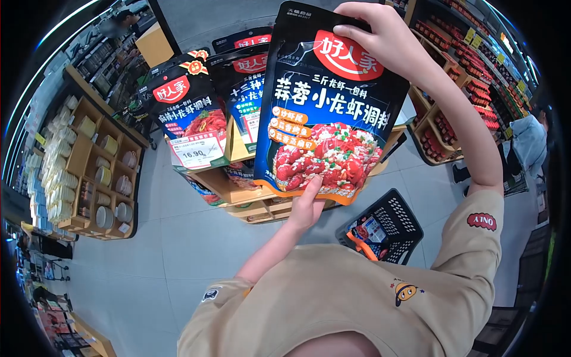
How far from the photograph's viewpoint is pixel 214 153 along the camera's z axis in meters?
0.444

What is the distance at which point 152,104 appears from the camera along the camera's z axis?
1.079ft

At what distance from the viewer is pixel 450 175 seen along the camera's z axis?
1.530 metres

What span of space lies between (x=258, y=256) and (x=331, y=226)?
1.193 meters

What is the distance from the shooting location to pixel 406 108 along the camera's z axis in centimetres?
46.2

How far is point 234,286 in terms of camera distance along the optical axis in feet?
1.045

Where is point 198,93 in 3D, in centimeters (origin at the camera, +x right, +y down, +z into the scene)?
(-18.8, -20.5, 33.8)

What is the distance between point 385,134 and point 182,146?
445 millimetres

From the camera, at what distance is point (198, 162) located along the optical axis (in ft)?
1.526

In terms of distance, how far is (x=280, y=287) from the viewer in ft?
0.802

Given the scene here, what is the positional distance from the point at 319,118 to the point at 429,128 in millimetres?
1977

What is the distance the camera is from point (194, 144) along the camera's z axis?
410 mm

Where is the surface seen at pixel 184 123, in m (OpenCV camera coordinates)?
(-0.244, -0.153, 0.387)

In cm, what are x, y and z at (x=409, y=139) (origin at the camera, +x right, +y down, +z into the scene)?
(148.1, -53.6, 171.1)

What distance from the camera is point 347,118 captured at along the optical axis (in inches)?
7.96

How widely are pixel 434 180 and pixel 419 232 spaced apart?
1175 mm

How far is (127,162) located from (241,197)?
6.098 feet

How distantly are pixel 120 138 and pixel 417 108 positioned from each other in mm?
3381
